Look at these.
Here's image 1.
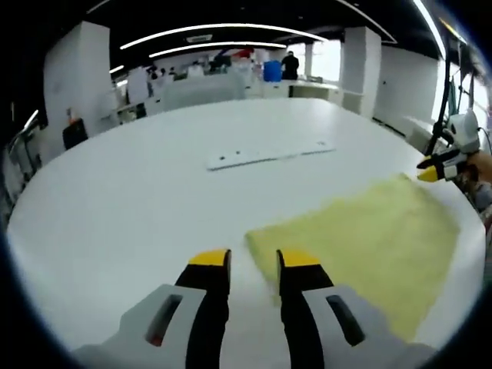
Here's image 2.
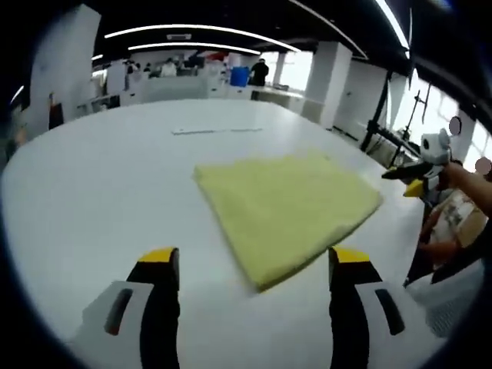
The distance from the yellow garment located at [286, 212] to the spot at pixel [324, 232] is 68 mm.
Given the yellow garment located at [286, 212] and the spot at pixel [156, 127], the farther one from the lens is the spot at pixel [156, 127].
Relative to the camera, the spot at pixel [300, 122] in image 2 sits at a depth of 750 mm.
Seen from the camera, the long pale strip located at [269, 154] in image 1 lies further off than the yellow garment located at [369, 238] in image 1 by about 158 mm.
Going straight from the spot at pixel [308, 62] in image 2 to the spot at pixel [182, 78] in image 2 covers 4805 mm.
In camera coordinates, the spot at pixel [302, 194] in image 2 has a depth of 290 mm.
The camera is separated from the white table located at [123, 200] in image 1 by 219 mm.
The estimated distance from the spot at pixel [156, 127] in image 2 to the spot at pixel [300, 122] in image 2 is 639 mm.
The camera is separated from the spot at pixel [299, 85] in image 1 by 2085 mm.
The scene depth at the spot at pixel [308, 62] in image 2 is 3907 mm.
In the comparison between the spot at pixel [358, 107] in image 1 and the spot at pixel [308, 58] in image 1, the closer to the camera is the spot at pixel [358, 107] in image 1.
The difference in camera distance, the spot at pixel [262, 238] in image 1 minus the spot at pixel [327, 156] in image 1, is -138 mm.
